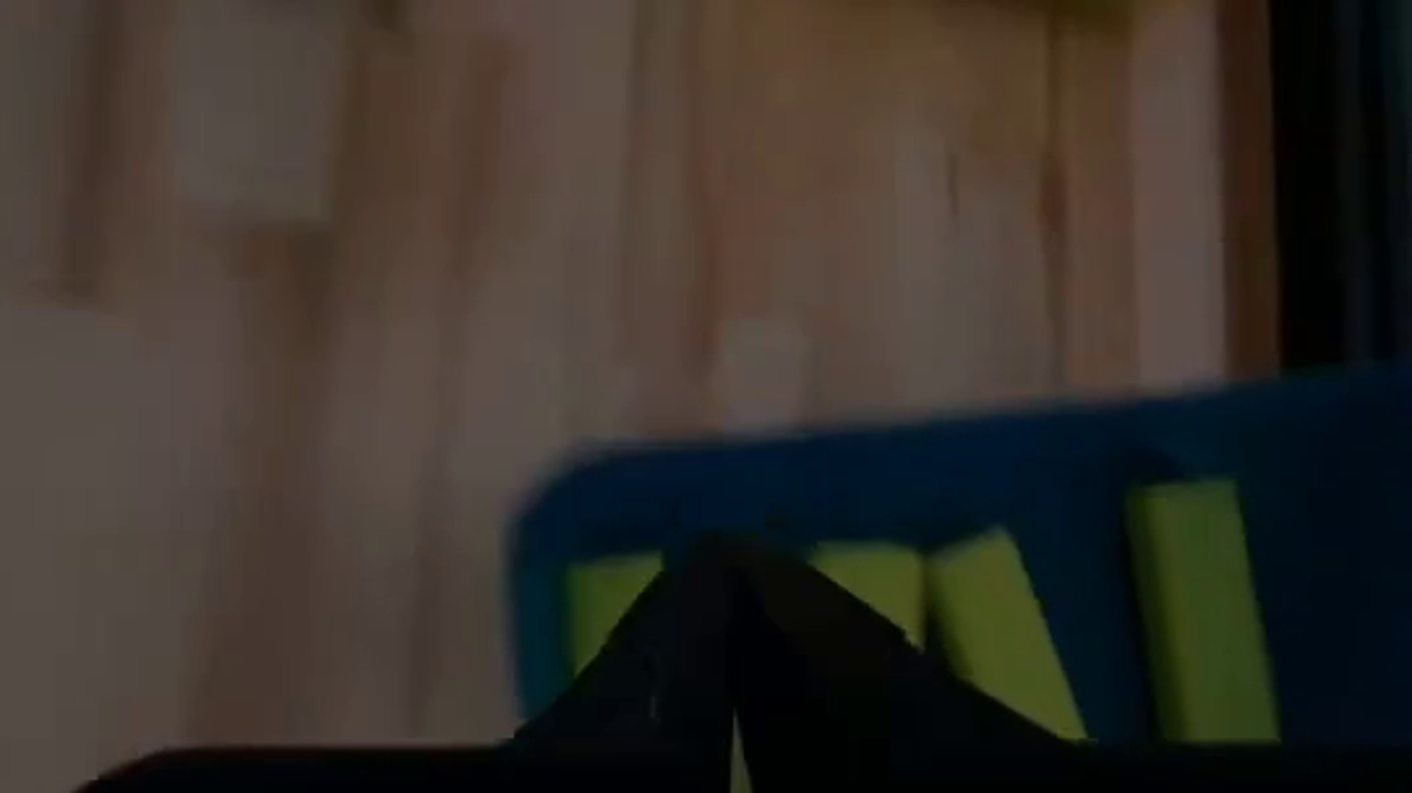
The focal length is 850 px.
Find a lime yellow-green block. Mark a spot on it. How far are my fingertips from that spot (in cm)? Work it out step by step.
Where the fingertips would meet: at (729, 565), depth ~ 10.9 cm
Lime yellow-green block: at (1204, 637), depth ~ 19.9 cm
Forward = object depth - fingertip depth = 19.9 - 10.9 = 9.0 cm
Right of the fingertips ~ 12.1 cm
Down from the fingertips ~ 3.3 cm
Total distance = sqrt(forward**2 + right**2 + down**2) = sqrt(9.0**2 + 12.1**2 + 3.3**2) = 15.4 cm
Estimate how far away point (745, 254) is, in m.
0.21
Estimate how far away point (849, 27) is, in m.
0.22
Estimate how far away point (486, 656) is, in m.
0.20
